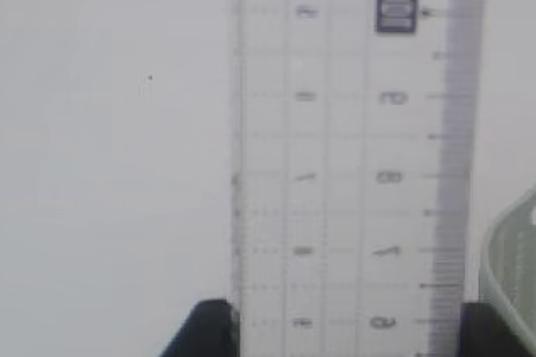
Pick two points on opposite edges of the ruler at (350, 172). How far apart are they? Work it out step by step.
Real size ≈ 2.9 cm
Edges: (235, 172), (469, 172)
Apparent size = 469 - 235 = 234 px
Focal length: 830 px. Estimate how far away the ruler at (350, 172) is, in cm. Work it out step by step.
Distance from the camera = focal length · real size / apparent size = 830 · 2.9 / 234 = 10.3 cm
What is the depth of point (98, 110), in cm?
47.4
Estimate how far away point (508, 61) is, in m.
0.531
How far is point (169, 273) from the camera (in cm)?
37.6
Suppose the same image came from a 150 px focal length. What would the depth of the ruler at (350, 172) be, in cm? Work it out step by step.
Distance from the camera = focal length · real size / apparent size = 150 · 2.9 / 234 = 1.9 cm
